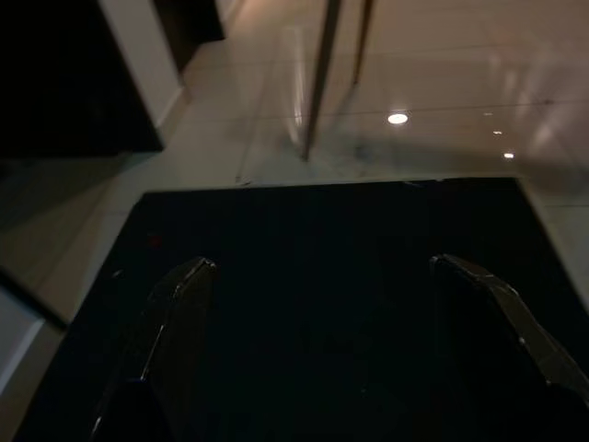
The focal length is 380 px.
Q: I'd like the distance from the camera to the surface at (x=175, y=271). Roughly is fine.
A: Approx. 4 inches
Q: What depth does the camera see the surface at (x=17, y=334) at? Roughly is fine.
A: Approx. 32 inches
Q: Estimate how far from the lens the surface at (x=41, y=334) is. Roughly is fine.
A: Approx. 33 inches
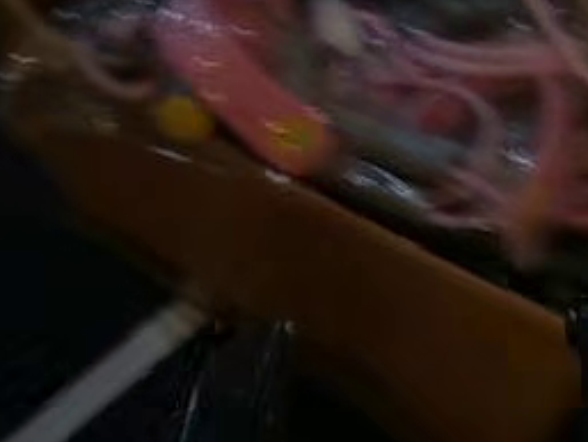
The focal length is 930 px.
Q: I'd like the distance from the camera to the surface at (x=554, y=152). Roughly is fine.
A: Approx. 22 inches
Q: What depth does the camera see the surface at (x=239, y=168) at? Roughly is fine.
A: Approx. 23 inches
Q: Estimate how far from the lens the surface at (x=175, y=88) is. Roughly is fine.
A: Approx. 22 inches
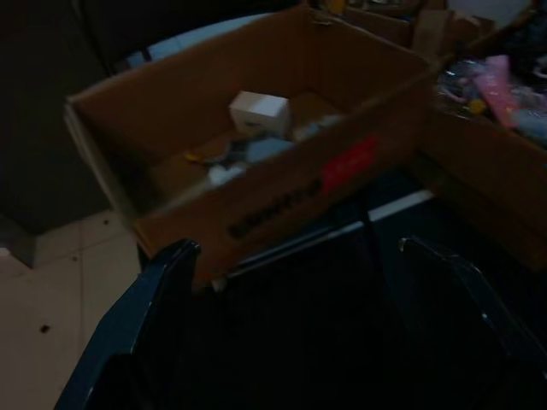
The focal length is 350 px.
Q: I'd like the distance from the camera to the surface at (x=238, y=258). Roughly is fine.
A: Approx. 16 inches
Q: What depth does the camera see the surface at (x=138, y=232) at? Roughly is fine.
A: Approx. 12 inches
Q: Estimate how far from the lens the surface at (x=54, y=353) is. Roughly is fine.
A: Approx. 33 inches
